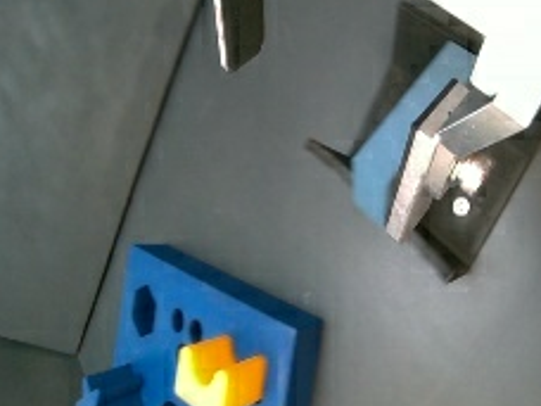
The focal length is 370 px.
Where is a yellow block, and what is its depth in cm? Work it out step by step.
Position in the image: (209, 378)
Opposite edges: (179, 356), (257, 401)
Apparent size = sqrt((257 - 179)^2 + (401 - 356)^2) = 90 px
Real size ≈ 6.9 cm
Depth = focal length * real size / apparent size = 370 * 6.9 / 90 = 28.4 cm
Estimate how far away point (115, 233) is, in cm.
51.4
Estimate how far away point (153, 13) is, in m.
0.441
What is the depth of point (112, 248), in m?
0.524
